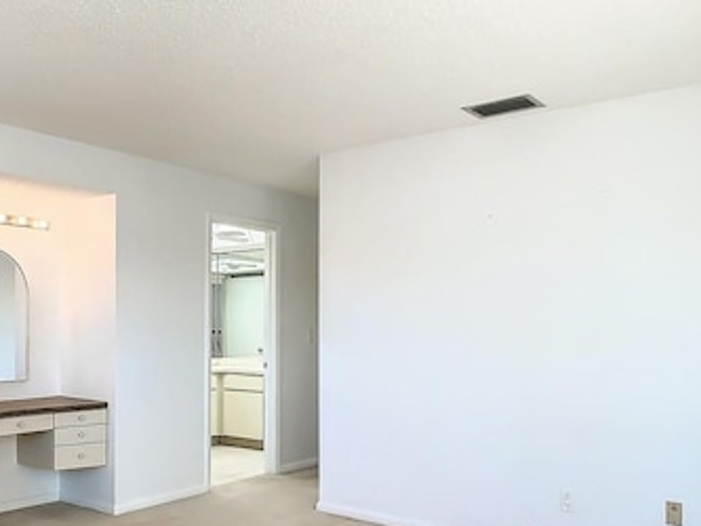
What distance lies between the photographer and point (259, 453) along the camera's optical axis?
7082 mm

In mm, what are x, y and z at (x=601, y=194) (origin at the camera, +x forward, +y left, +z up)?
(4034, -1241, 325)

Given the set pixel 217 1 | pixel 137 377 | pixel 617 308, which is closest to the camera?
pixel 217 1

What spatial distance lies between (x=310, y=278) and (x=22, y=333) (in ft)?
8.50

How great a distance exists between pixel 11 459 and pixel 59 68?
274cm

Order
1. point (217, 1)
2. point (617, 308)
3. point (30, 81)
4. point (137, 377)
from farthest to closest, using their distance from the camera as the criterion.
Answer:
point (137, 377) > point (617, 308) > point (30, 81) > point (217, 1)

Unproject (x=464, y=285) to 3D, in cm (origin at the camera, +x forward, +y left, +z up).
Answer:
(437, -63, -14)

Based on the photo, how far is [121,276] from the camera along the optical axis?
4.63 meters

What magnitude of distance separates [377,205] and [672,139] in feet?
5.25

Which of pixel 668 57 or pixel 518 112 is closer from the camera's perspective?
pixel 668 57

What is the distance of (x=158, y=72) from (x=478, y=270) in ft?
6.85

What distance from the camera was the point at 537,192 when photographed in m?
4.20

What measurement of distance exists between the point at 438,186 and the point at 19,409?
2.84m

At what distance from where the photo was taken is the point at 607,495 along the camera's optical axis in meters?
3.86

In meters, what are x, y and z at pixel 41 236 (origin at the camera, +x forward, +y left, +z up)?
(4.89, 2.14, 0.19)

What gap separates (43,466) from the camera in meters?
4.35

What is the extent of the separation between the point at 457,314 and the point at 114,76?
229 centimetres

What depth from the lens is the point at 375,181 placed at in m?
4.72

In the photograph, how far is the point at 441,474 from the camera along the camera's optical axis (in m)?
4.32

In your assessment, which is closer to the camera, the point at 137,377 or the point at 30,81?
the point at 30,81

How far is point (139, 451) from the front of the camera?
4.66 metres

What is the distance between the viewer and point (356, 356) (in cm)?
469

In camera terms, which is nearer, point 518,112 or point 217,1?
point 217,1
